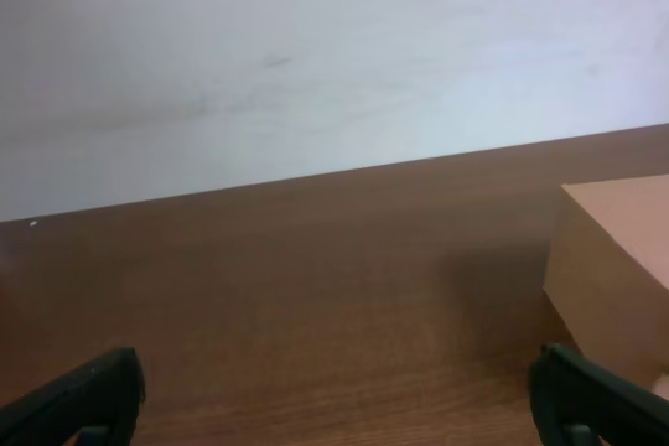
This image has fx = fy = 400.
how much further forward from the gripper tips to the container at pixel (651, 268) 10.7cm.
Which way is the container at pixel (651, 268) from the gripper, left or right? Right.
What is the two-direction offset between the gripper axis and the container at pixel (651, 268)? Right by 16.2cm, down by 4.0cm.
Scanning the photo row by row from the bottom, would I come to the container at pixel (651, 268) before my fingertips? No.
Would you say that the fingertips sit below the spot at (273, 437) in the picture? No.
